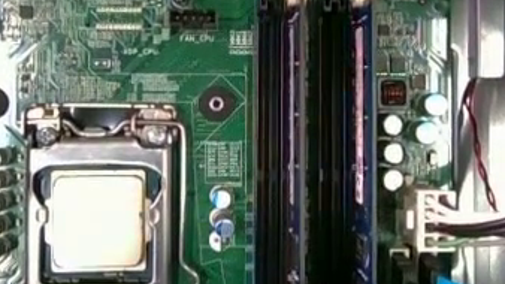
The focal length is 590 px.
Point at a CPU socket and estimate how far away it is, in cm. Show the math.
Pixel: (105, 196)
Endpoints: (27, 210), (180, 210)
Span in the image = 180 - 27 = 153 px
Actual span ~ 4.8 cm
Depth = focal length * actual span / span in the image = 590 * 4.8 / 153 = 18.5 cm
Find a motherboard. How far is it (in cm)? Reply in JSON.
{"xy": [75, 169], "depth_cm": 19.1}
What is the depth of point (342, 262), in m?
0.19
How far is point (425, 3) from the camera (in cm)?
20.5
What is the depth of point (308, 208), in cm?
19.5
